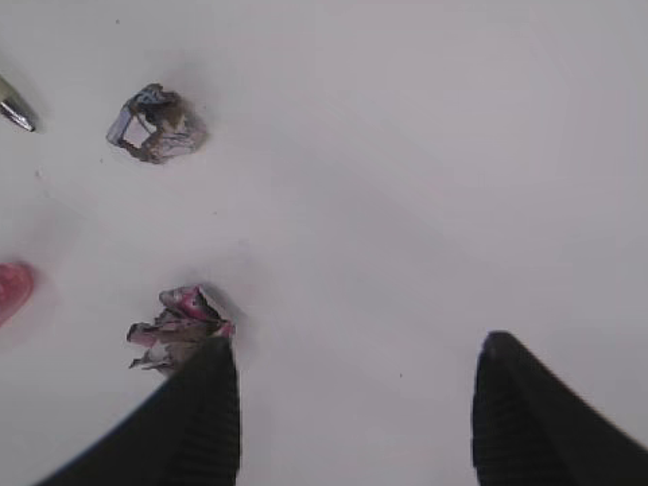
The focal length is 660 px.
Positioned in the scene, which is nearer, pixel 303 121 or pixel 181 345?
pixel 181 345

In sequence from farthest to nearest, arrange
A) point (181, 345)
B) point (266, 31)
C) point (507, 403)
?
point (266, 31), point (181, 345), point (507, 403)

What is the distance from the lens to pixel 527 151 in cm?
29.8

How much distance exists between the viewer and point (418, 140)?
0.982 feet

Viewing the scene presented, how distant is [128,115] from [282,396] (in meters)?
0.140

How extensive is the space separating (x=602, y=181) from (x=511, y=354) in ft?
0.722

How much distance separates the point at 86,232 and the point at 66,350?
0.054 metres

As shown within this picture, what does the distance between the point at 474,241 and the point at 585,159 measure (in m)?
0.063

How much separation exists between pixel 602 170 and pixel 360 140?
112mm

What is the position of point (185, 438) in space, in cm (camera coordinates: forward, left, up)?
(8.9, 1.8, -2.6)

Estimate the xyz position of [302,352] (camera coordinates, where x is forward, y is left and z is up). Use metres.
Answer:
(0.304, 0.010, -0.049)

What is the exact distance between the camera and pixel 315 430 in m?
0.305

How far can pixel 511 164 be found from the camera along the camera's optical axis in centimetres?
29.9

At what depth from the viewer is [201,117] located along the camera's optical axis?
30.2 centimetres

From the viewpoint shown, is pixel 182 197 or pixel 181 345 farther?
pixel 182 197

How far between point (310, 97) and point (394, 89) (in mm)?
38

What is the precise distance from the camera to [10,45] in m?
0.303

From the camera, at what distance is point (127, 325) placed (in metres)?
0.305

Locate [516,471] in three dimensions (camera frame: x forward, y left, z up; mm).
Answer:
(96, -28, -33)

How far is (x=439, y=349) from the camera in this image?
302 mm

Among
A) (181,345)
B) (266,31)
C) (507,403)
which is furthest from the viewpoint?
(266,31)

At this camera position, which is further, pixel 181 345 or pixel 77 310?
pixel 77 310

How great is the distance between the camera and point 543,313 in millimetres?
300
